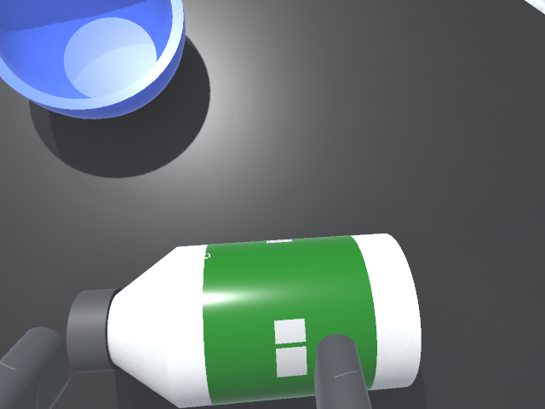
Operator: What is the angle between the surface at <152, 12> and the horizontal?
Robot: 55°.
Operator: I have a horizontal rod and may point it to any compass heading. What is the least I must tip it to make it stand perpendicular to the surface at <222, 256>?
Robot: 37°.
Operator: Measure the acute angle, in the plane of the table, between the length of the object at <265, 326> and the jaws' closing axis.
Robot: 5°.
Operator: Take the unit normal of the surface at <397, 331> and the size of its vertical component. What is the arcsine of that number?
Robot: 81°.
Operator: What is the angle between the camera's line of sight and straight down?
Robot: 11°.
